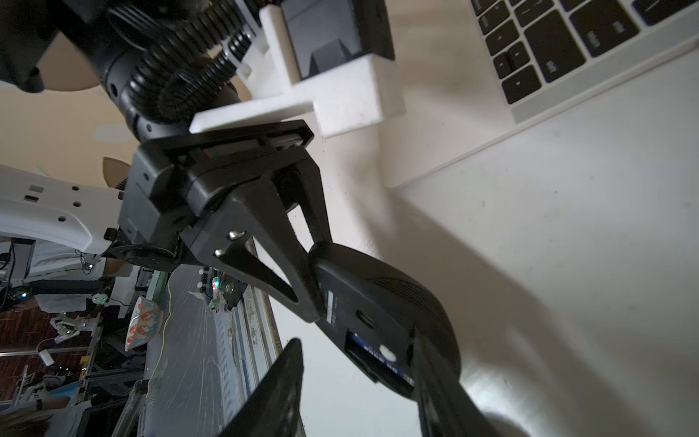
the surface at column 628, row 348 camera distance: 9.1 centimeters
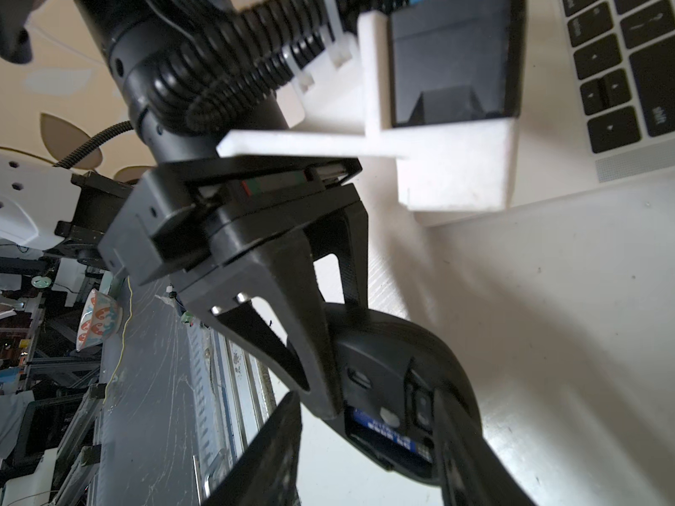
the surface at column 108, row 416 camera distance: 60.1 centimeters
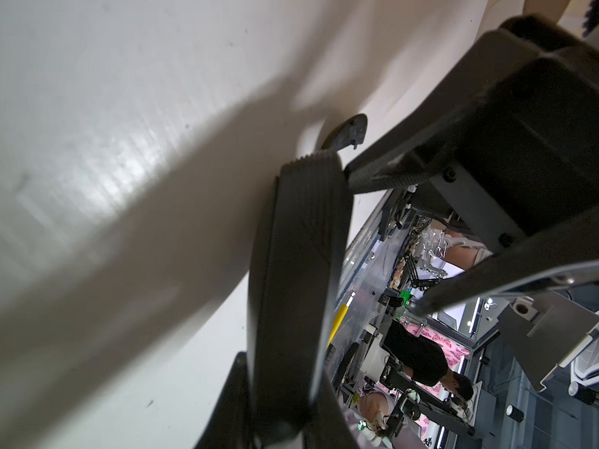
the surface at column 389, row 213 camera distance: 34.0 centimeters
